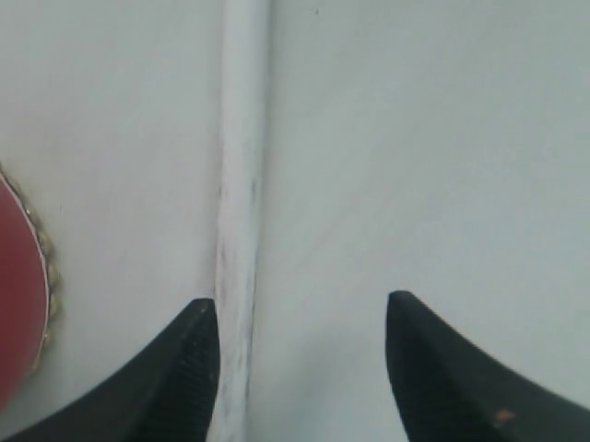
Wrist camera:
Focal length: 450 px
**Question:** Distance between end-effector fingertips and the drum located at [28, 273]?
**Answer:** ~3.7in

